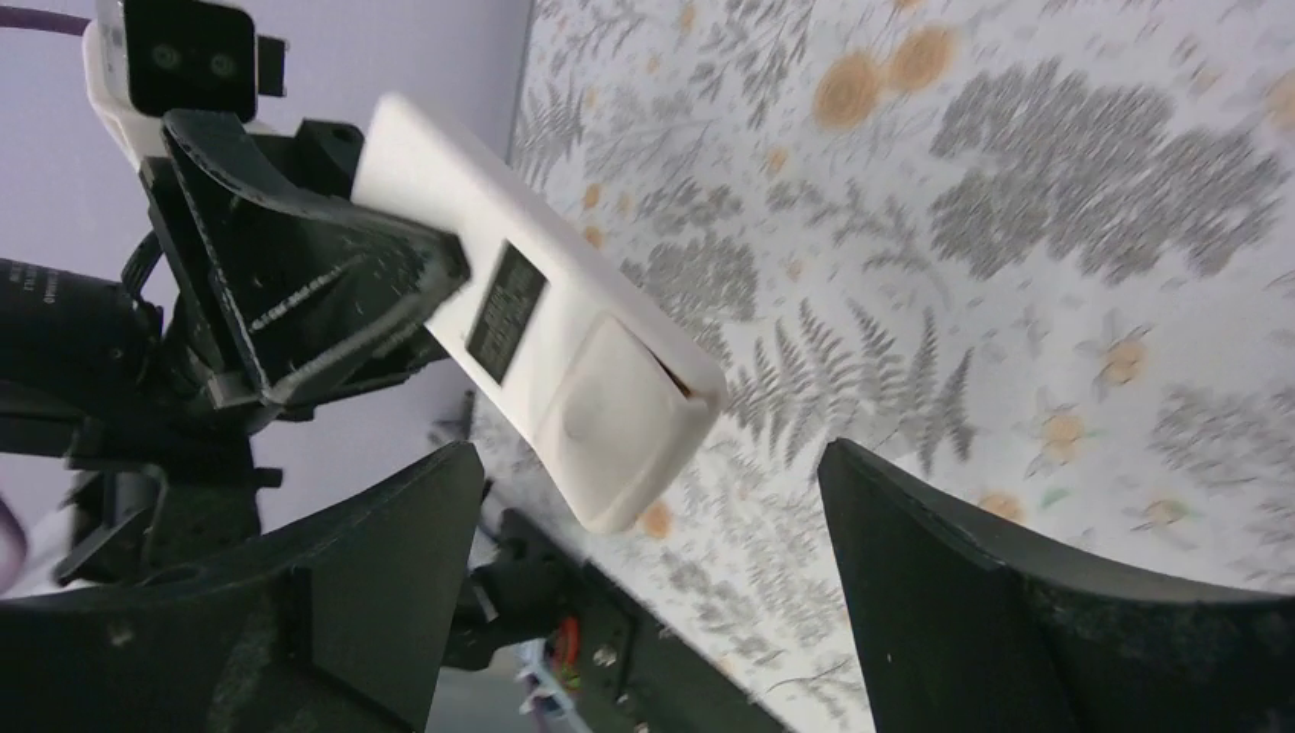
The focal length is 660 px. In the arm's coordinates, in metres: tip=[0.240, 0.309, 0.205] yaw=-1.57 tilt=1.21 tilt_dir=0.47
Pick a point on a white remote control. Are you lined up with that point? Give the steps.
White remote control: at (600, 381)
Going straight down, the gripper lands at: (664, 454)
Gap right in the image ≈ -0.014 m
Gap up in the image ≈ 0.018 m
Image right, in the arm's axes = (cos(yaw), sin(yaw)) = (cos(-1.57), sin(-1.57)) = (0.001, -1.000)
Image up, in the arm's axes = (-sin(yaw), cos(yaw)) = (1.000, 0.001)
Move = gap right × image right + gap up × image up = -0.014 × (0.001, -1.000) + 0.018 × (1.000, 0.001) = (0.018, 0.014) m
Goal = tip + move = (0.240, 0.309) + (0.018, 0.014) = (0.258, 0.323) m
Length of the move = √(0.018² + 0.014²) = 0.023 m
Lined up (within 0.02 m)? 0.023 ≥ 0.02, so no
